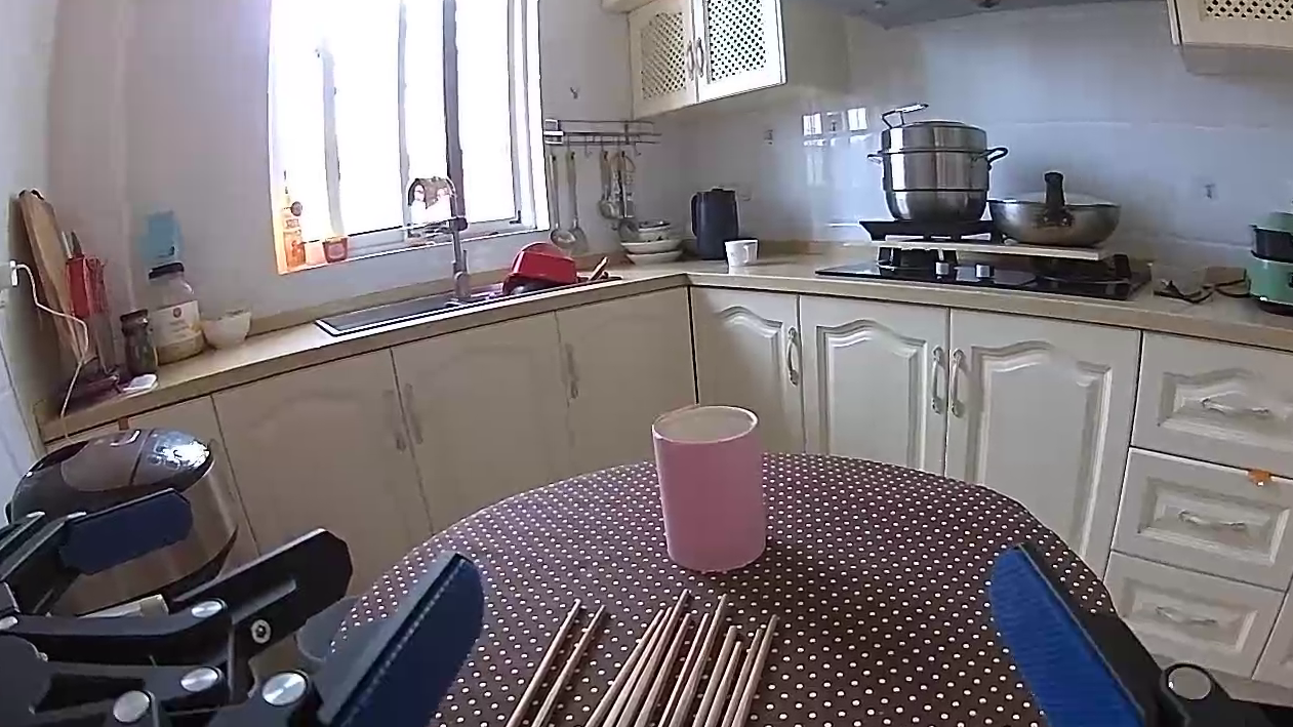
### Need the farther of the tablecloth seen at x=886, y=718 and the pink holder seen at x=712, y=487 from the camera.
pink holder

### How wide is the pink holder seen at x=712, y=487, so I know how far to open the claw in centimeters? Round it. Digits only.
8

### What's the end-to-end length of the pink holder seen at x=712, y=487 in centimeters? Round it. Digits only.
14

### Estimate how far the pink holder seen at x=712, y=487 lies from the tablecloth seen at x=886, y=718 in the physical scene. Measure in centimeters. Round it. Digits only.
21

